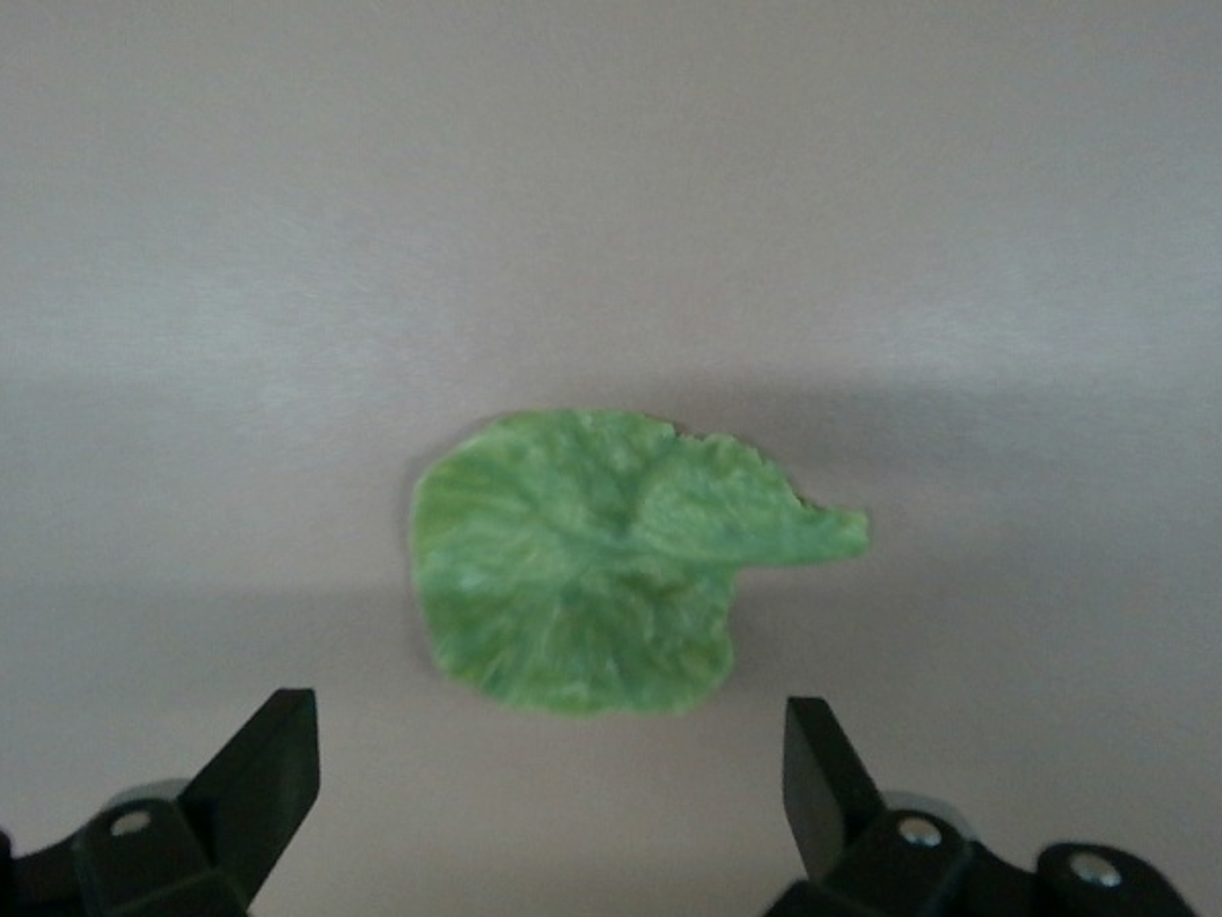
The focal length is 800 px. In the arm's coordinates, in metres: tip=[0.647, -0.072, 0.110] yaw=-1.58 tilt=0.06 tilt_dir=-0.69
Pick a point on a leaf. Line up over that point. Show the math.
Leaf: at (584, 539)
Where the gripper would land: (560, 606)
Error right in the image ≈ 0.009 m
Error up in the image ≈ 0.023 m
Image right, in the arm's axes = (cos(yaw), sin(yaw)) = (cos(-1.58), sin(-1.58)) = (-0.009, -1.000)
Image up, in the arm's axes = (-sin(yaw), cos(yaw)) = (1.000, -0.009)
Move = error right · image right + error up · image up = 0.009 · (-0.009, -1.000) + 0.023 · (1.000, -0.009) = (0.023, -0.009) m
Target = tip + move = (0.647, -0.072) + (0.023, -0.009) = (0.670, -0.081) m
Length of the move = √(0.023² + (-0.009)²) = 0.025 m
Lined up already (within 0.02 m)? 0.025 ≥ 0.02, so no
